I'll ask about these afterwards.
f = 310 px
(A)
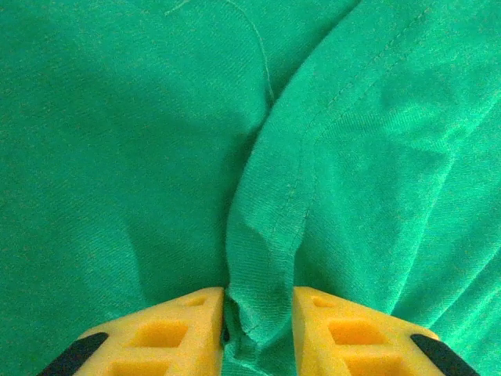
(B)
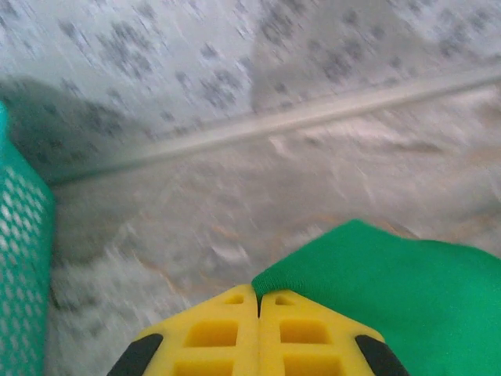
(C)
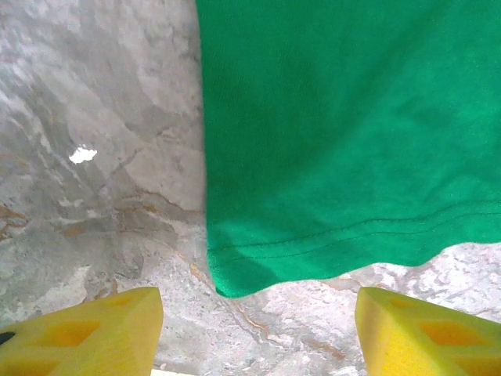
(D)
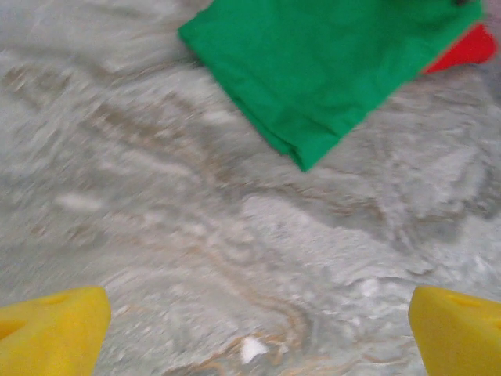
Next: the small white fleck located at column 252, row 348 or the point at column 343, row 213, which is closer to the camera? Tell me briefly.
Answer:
Should be the small white fleck located at column 252, row 348.
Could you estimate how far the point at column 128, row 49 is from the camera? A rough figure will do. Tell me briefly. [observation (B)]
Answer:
Its depth is about 22 centimeters.
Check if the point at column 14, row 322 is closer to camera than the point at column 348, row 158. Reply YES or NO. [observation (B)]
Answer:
YES
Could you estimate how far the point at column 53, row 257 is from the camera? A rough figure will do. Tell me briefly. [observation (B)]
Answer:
28 centimeters or so.
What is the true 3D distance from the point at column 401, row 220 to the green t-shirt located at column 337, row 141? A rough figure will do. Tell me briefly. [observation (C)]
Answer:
About 5 centimeters.
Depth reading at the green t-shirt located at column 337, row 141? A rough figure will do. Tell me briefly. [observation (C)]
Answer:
Estimated at 11 centimeters.
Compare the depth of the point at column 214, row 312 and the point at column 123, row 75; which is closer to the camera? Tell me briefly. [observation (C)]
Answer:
the point at column 123, row 75
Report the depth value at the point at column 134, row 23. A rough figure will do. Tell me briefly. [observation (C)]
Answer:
The camera is 9 centimeters from the point at column 134, row 23.
